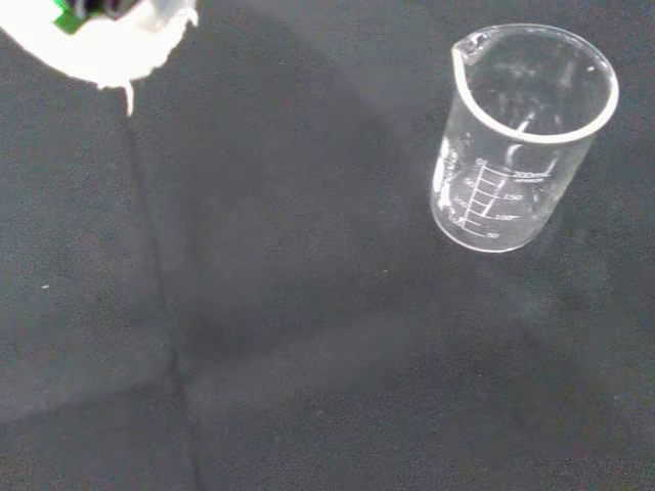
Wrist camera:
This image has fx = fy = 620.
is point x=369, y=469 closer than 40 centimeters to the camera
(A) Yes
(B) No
A
